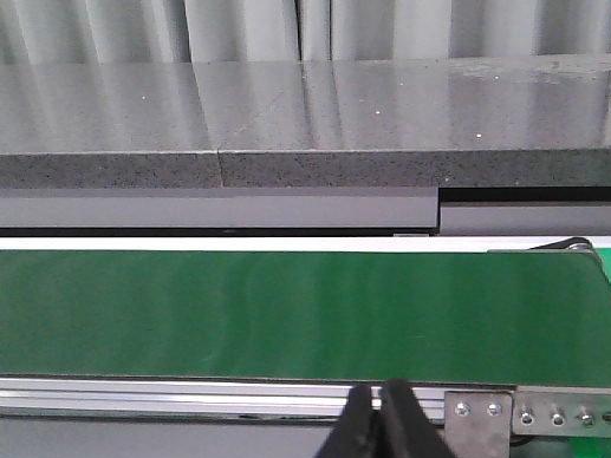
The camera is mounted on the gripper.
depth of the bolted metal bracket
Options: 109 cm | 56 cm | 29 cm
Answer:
29 cm
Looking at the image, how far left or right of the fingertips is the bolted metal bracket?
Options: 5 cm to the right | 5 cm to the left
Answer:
5 cm to the right
